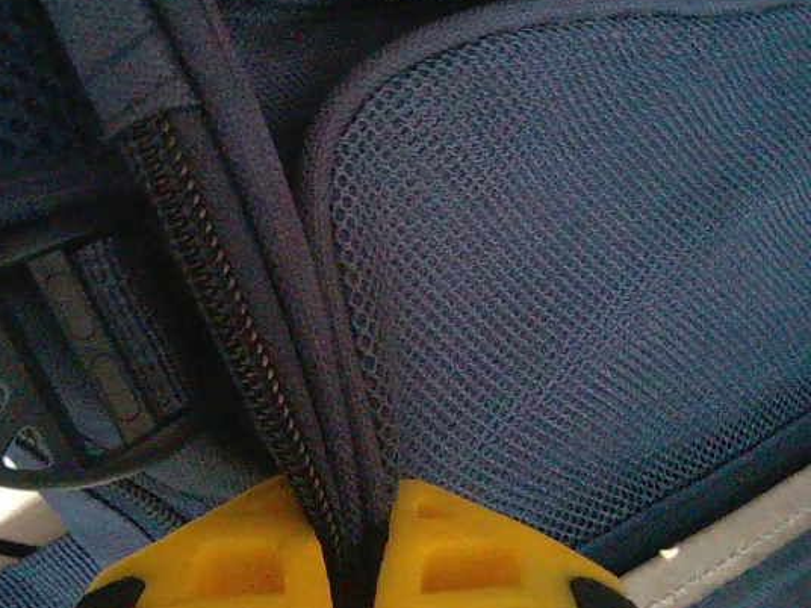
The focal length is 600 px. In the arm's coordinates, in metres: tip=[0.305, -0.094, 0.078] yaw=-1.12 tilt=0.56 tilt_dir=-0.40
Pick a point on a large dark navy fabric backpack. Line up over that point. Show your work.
Large dark navy fabric backpack: pixel (569, 232)
Going straight down, the gripper lands at: (302, 484)
Offset right in the picture ≈ 0.060 m
Offset up in the picture ≈ 0.043 m
Picture right, in the arm's axes = (cos(yaw), sin(yaw)) = (cos(-1.12), sin(-1.12)) = (0.436, -0.900)
Picture up, in the arm's axes = (-sin(yaw), cos(yaw)) = (0.900, 0.436)
Move = offset right · picture right + offset up · picture up = 0.060 · (0.436, -0.900) + 0.043 · (0.900, 0.436) = (0.065, -0.035) m
Goal = tip + move = (0.305, -0.094) + (0.065, -0.035) = (0.370, -0.129) m
Distance to move = √(0.065² + (-0.035)²) = 0.074 m
Lined up already (within 0.02 m)? 0.074 ≥ 0.02, so no
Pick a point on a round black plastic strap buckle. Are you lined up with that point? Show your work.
Round black plastic strap buckle: pixel (11, 384)
Going straight down, the gripper lands at: (302, 484)
Offset right in the picture ≈ -0.045 m
Offset up in the picture ≈ 0.020 m
Picture right, in the arm's axes = (cos(yaw), sin(yaw)) = (cos(-1.12), sin(-1.12)) = (0.436, -0.900)
Picture up, in the arm's axes = (-sin(yaw), cos(yaw)) = (0.900, 0.436)
Move = offset right · picture right + offset up · picture up = -0.045 · (0.436, -0.900) + 0.020 · (0.900, 0.436) = (-0.002, 0.049) m
Goal = tip + move = (0.305, -0.094) + (-0.002, 0.049) = (0.303, -0.045) m
Distance to move = √((-0.002)² + 0.049²) = 0.049 m
Lined up (within 0.02 m)? 0.049 ≥ 0.02, so no
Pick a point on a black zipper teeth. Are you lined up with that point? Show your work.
Black zipper teeth: pixel (223, 309)
Going straight down, the gripper lands at: (302, 484)
Offset right in the picture ≈ -0.018 m
Offset up in the picture ≈ 0.033 m
Picture right, in the arm's axes = (cos(yaw), sin(yaw)) = (cos(-1.12), sin(-1.12)) = (0.436, -0.900)
Picture up, in the arm's axes = (-sin(yaw), cos(yaw)) = (0.900, 0.436)
Move = offset right · picture right + offset up · picture up = -0.018 · (0.436, -0.900) + 0.033 · (0.900, 0.436) = (0.022, 0.031) m
Goal = tip + move = (0.305, -0.094) + (0.022, 0.031) = (0.327, -0.063) m
Distance to move = √(0.022² + 0.031²) = 0.038 m
Lined up (within 0.02 m)? 0.038 ≥ 0.02, so no
